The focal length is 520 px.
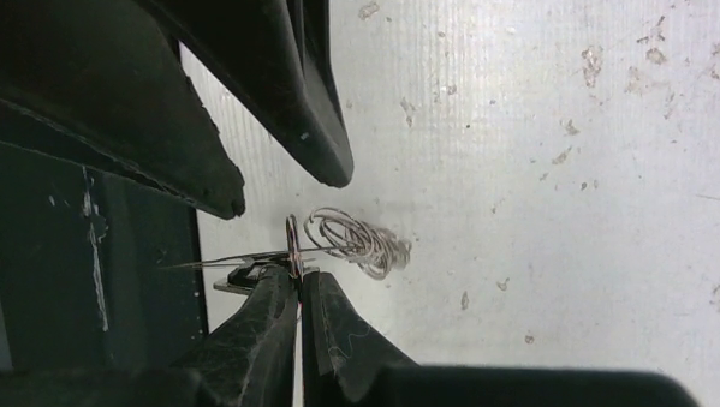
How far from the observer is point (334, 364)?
7.8 centimetres

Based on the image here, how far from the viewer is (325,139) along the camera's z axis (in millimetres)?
110

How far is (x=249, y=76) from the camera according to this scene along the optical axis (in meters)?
0.085

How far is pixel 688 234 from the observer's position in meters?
0.308

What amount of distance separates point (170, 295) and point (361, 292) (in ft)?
0.390

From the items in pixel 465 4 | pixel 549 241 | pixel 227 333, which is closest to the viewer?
pixel 227 333

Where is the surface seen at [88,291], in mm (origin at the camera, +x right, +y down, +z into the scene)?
(-173, 56, 315)

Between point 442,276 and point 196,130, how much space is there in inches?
8.68

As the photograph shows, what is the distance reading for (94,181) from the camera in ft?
0.999

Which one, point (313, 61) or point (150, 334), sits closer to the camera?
point (313, 61)

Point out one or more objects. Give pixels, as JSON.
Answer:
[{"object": "keyring", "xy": [353, 243]}]

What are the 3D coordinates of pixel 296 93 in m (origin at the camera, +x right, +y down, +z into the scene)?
(-0.012, -0.020, 0.094)

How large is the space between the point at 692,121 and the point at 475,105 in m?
0.116

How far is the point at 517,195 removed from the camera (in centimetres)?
30.5

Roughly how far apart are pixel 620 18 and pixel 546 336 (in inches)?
7.12

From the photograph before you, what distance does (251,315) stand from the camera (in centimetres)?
10.0

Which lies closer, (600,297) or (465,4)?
(465,4)

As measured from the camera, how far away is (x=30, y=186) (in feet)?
0.999
